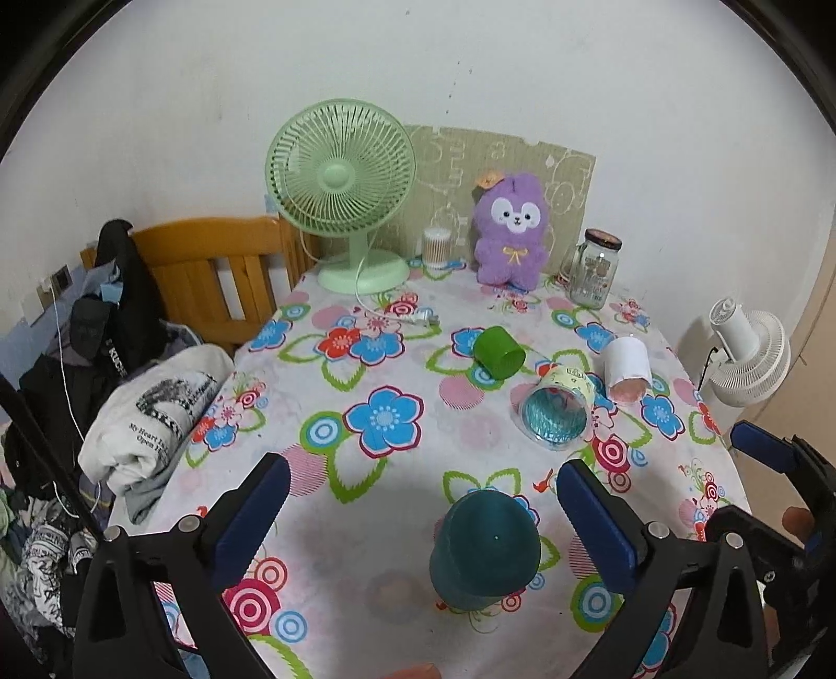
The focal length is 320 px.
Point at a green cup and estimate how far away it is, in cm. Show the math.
Location: (498, 352)
Endpoints: (479, 334), (516, 372)
Apparent span = √((516 − 479)² + (372 − 334)²) = 53 px
Actual span ≈ 6.5 cm
Distance from the camera = focal length × actual span ÷ apparent span = 320 × 6.5 ÷ 53 = 39.2 cm
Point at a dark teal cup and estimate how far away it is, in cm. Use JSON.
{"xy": [483, 548], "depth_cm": 14.2}
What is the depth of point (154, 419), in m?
0.38
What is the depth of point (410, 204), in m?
0.58
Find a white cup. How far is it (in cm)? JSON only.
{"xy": [627, 368], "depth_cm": 33.1}
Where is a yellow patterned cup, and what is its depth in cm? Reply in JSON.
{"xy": [556, 410], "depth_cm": 35.0}
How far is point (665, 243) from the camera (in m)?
0.55
